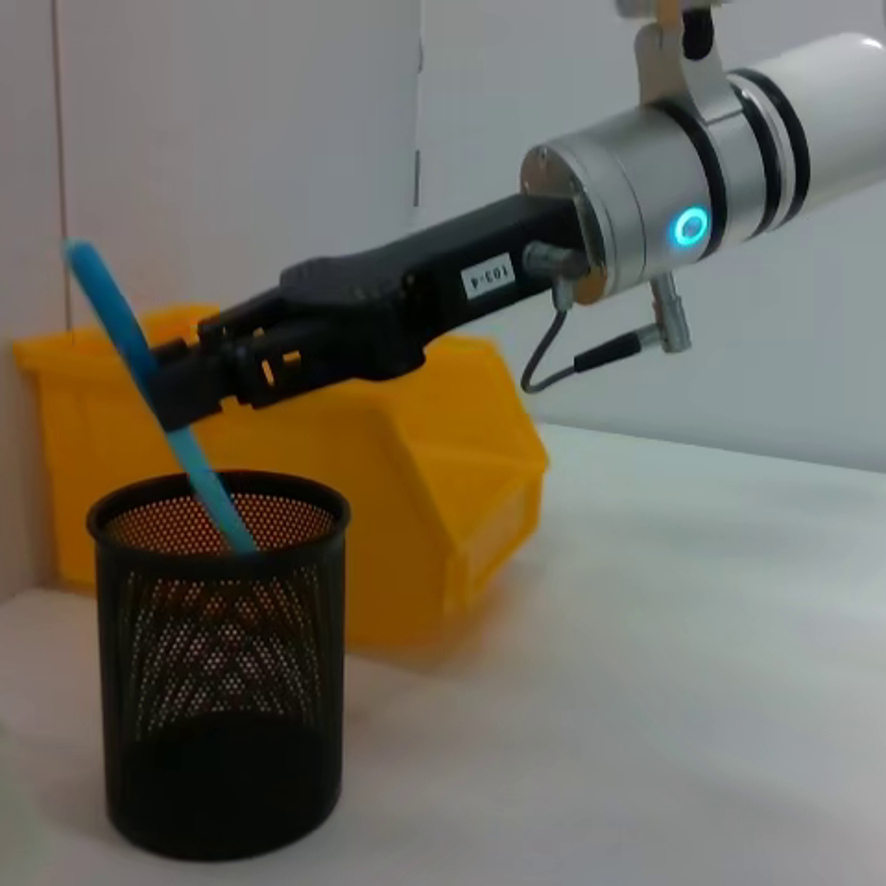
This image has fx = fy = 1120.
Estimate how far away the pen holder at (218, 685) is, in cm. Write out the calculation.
Actual span: about 7.6 cm
Opposite edges: (100, 666), (344, 666)
Apparent span = 344 - 100 = 244 px
Depth = focal length * actual span / apparent span = 1120 * 7.6 / 244 = 34.9 cm
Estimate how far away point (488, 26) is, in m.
0.840
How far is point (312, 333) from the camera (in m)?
0.342
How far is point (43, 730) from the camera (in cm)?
42.7
